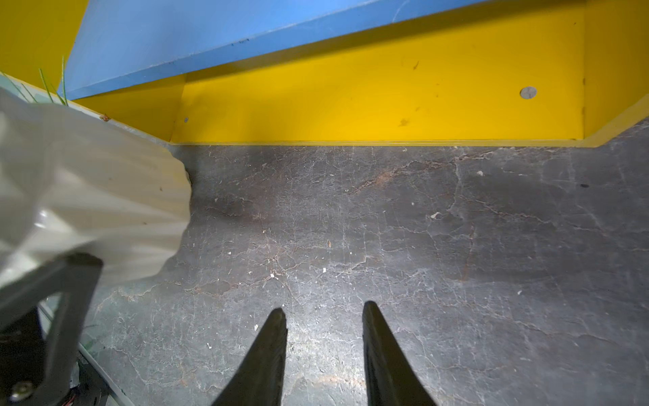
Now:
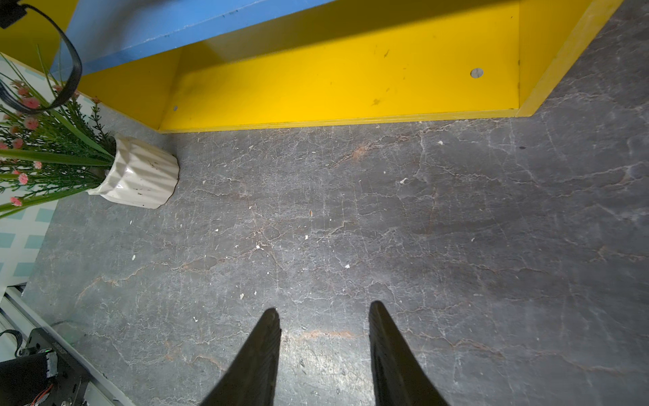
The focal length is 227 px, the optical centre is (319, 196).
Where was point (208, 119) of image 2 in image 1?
[219, 133]
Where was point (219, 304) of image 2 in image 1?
[233, 333]
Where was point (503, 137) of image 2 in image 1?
[560, 171]
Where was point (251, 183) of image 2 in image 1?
[265, 205]
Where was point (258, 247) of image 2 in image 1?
[272, 275]
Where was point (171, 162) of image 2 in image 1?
[183, 180]
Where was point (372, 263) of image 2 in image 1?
[398, 308]
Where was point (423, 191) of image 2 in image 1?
[458, 229]
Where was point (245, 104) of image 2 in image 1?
[258, 118]
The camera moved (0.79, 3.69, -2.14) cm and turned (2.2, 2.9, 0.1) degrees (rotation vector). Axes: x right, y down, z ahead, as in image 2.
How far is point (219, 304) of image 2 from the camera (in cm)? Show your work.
In image 1: (233, 333)
Lens distortion: small, but non-square pixels can throw off triangulation
Depth ≈ 27.3 cm
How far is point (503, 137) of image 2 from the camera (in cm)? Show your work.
In image 1: (560, 171)
Lens distortion: small
With the camera's turn undone = (560, 171) rotated by (-2.2, -2.9, -0.1) degrees = (536, 180)
Disparity in y = 180 − 137 = 43 px
Pixels from centre = 180 − 196 = -16 px
Depth = (focal length × move down − pixels from centre × move ahead) ÷ disparity = (227 × 3.69 − (-16) × (-2.14)) ÷ 43 = (837.63 − 34.24) ÷ 43 = 803.39 ÷ 43 = 18.7 cm
